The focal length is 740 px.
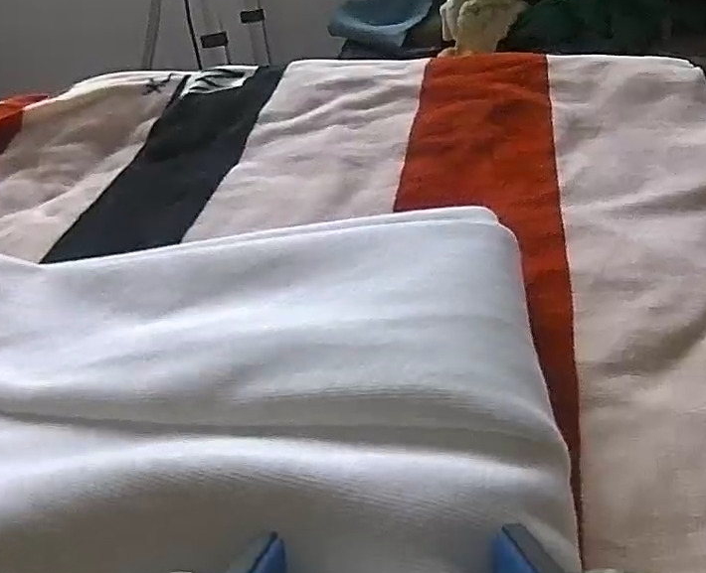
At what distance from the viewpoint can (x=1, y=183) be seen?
0.52m

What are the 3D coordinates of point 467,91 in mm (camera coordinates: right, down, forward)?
(81, -142, 519)

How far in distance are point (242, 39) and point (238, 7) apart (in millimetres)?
77

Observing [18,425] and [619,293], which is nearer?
[18,425]

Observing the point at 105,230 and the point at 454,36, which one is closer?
the point at 105,230

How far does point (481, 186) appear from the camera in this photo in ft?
1.38

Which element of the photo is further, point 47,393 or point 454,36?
point 454,36

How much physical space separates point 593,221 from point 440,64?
0.796 ft

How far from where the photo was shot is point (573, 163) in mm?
429

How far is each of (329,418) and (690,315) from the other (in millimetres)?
205

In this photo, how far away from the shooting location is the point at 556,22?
1.10 metres

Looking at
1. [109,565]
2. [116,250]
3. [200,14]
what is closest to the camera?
[109,565]

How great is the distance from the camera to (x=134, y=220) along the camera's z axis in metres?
0.45

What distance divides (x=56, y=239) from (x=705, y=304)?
0.37 m

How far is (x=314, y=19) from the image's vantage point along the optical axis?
1.60 m

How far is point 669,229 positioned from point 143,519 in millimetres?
308

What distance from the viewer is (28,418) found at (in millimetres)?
188

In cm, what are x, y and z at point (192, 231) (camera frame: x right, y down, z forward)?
(-9.2, -3.3, 42.1)

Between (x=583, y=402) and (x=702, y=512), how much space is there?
64 millimetres

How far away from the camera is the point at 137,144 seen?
1.814 feet

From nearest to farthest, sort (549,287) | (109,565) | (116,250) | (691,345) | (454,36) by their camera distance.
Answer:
(109,565) → (691,345) → (549,287) → (116,250) → (454,36)

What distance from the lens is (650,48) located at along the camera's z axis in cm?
108.5

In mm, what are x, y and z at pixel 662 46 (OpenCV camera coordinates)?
(492, -404, 1084)
